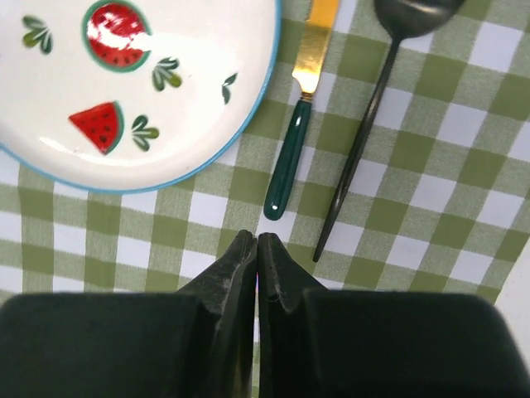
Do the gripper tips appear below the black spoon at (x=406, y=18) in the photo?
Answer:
yes
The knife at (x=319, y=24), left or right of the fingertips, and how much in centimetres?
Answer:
right by 3.5 cm
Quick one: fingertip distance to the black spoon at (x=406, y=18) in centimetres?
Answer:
14.8 cm
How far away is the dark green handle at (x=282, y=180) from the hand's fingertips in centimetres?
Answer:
7.4 cm
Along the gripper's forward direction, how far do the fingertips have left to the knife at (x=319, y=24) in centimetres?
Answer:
11.7 cm
